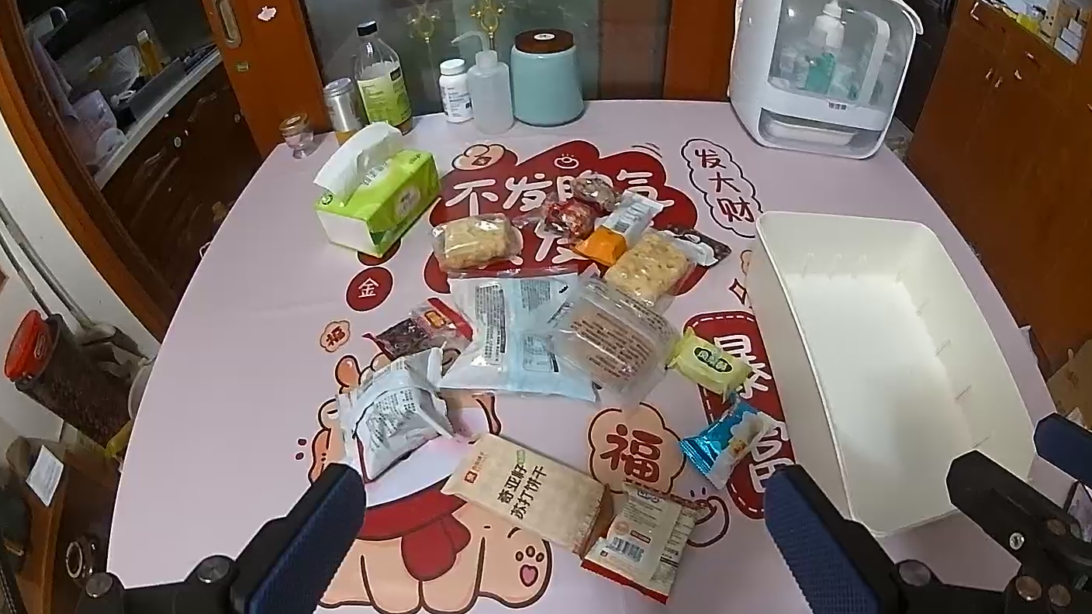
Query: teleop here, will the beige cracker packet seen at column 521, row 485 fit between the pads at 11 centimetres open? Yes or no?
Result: yes
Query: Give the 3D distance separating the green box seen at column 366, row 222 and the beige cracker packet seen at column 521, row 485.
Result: That's roughly 32.3 centimetres.
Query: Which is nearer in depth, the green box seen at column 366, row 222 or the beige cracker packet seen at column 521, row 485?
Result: Closer: the beige cracker packet
